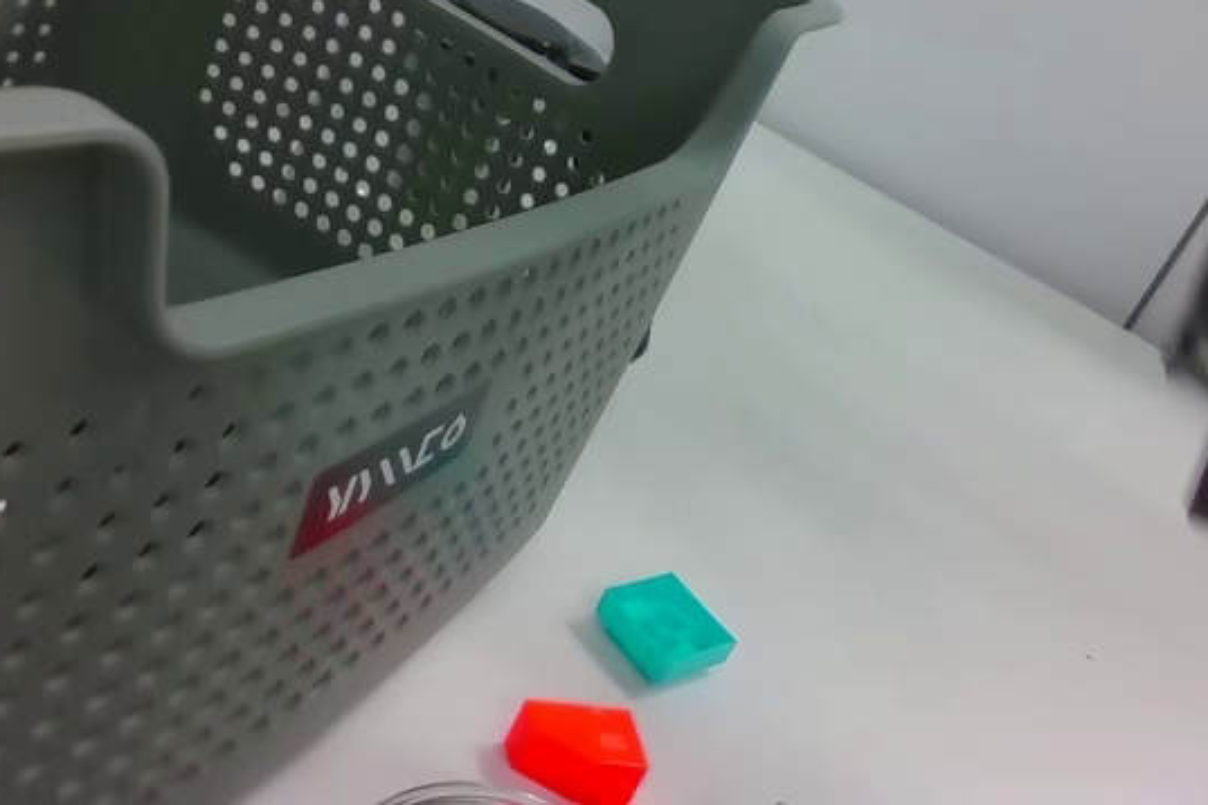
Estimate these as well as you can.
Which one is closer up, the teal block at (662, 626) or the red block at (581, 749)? The red block
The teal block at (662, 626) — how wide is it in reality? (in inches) Approx. 1.4 inches
